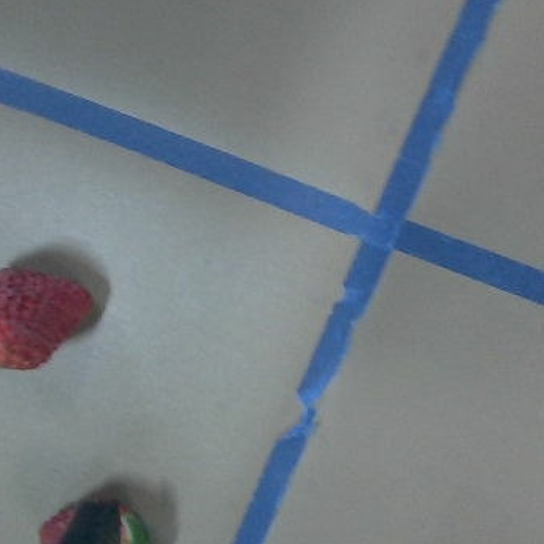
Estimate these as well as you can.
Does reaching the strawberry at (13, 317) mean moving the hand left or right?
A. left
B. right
A
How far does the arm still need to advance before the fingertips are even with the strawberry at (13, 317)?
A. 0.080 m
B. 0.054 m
B
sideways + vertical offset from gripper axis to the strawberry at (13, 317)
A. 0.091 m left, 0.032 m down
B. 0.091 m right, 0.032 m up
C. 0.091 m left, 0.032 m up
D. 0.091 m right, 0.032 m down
C
